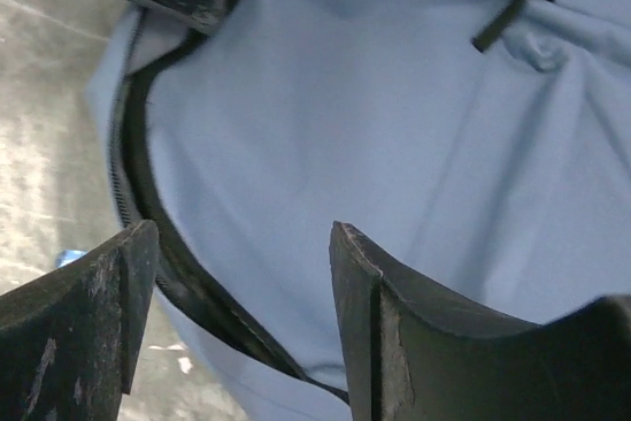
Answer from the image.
**Question:** How far would the fingers have to move in a straight line to touch the bag located at <433, 71> (centimeters)?
**Answer:** 21 cm

**Question:** How far would the fingers have to move in a straight line to touch the blue fabric located at <528, 163> (centimeters)?
**Answer:** 20 cm

